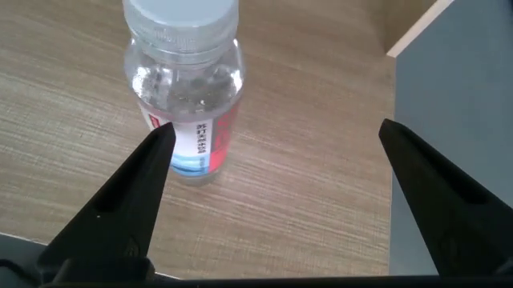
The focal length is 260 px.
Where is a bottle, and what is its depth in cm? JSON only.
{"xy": [184, 61], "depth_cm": 9.6}
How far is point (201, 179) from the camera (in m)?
0.253
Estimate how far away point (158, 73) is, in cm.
10.4
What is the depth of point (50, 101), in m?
0.253
